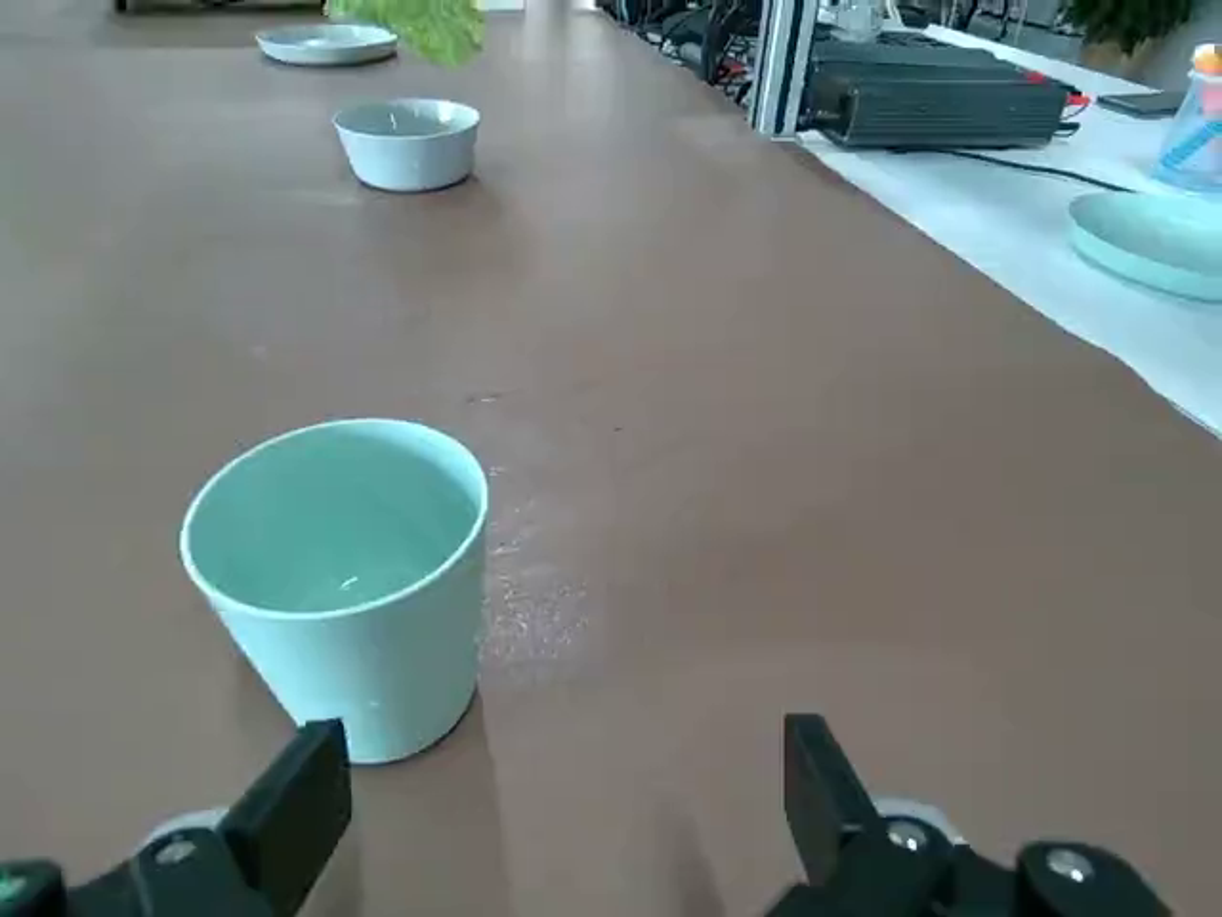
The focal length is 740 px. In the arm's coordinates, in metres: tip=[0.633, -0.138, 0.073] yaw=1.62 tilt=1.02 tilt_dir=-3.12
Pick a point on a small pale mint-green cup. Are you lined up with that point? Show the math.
Small pale mint-green cup: at (333, 545)
Going straight down, the gripper lands at: (572, 873)
Gap right in the image ~ -0.082 m
Gap up in the image ~ 0.084 m
Image right, in the arm's axes = (cos(yaw), sin(yaw)) = (cos(1.62), sin(1.62)) = (-0.049, 0.999)
Image up, in the arm's axes = (-sin(yaw), cos(yaw)) = (-0.999, -0.049)
Move = gap right * image right + gap up * image up = -0.082 * (-0.049, 0.999) + 0.084 * (-0.999, -0.049) = (-0.080, -0.086) m
New position = tip + move = (0.633, -0.138) + (-0.080, -0.086) = (0.553, -0.224) m
Length of the move = sqrt((-0.080)**2 + (-0.086)**2) = 0.117 m
Lined up (within 0.02 m)? 0.117 >= 0.02, so no
